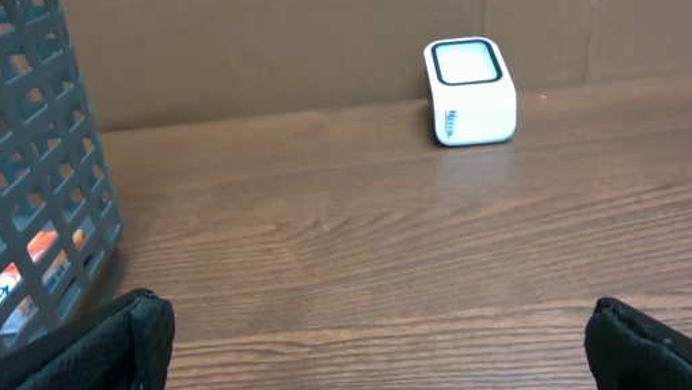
Input: What is the separation between the fingertips and the basket seen at (8, 147)?
Output: approx. 0.231 metres
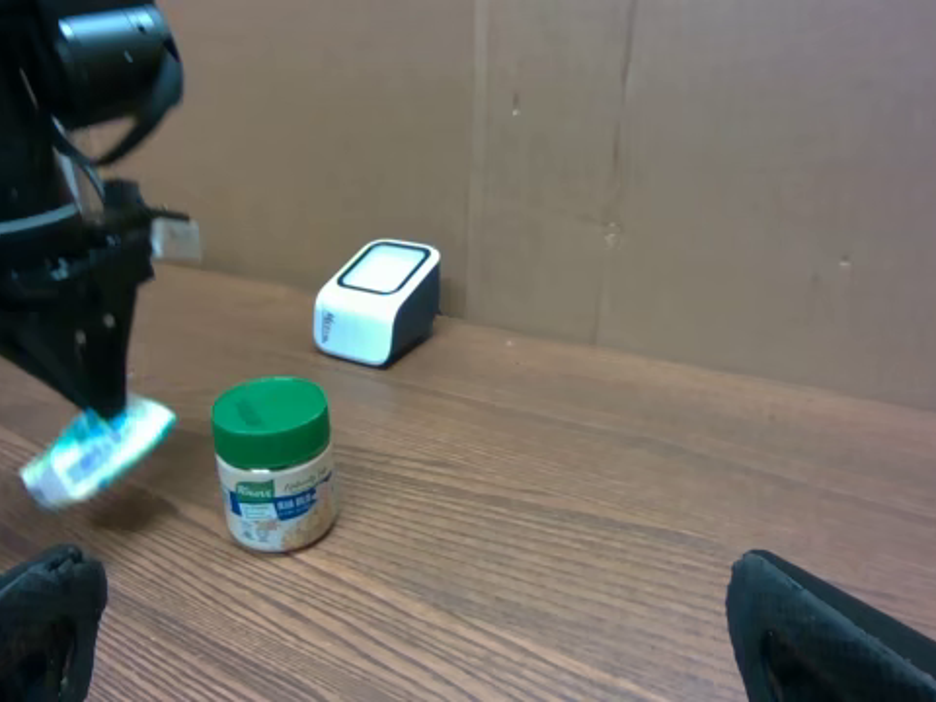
Input: What is the separation between the fingertips and the pack seen at (100, 453)?
Output: approx. 0.320 metres
